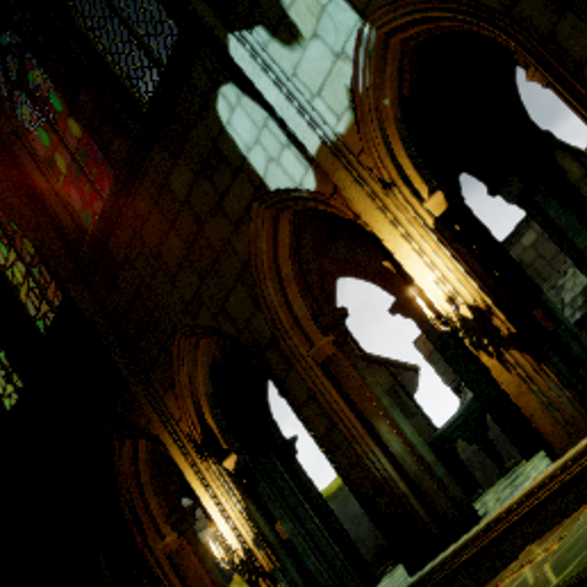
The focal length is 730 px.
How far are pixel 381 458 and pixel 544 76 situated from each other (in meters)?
5.27

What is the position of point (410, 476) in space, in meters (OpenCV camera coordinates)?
(1.51, 2.17, 9.50)

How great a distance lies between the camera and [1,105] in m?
14.3

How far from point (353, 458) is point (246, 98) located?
15.5 ft

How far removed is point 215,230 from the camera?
34.5 feet

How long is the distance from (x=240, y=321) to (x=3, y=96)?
698 centimetres

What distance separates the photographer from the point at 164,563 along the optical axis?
1437cm

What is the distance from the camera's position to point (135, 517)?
14653 mm

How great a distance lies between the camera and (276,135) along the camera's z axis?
9.08 m

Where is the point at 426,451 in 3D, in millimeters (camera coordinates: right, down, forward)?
(1787, 1983, 9919)

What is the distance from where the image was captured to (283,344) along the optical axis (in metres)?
10.2

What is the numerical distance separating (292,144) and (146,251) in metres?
3.79

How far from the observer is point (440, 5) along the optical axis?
6.89m

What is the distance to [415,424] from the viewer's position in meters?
14.2

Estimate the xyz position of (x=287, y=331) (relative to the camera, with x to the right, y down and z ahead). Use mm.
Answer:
(-1, 417, 10158)

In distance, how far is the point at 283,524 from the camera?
11900 mm
